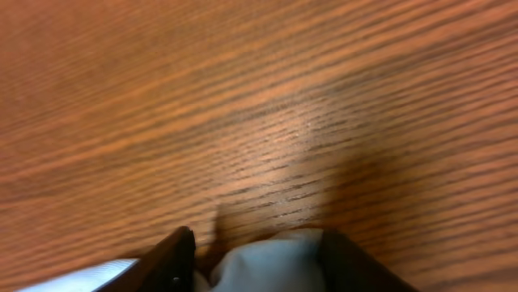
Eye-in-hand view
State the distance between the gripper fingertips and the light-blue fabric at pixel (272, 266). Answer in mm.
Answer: My estimate: 17 millimetres.
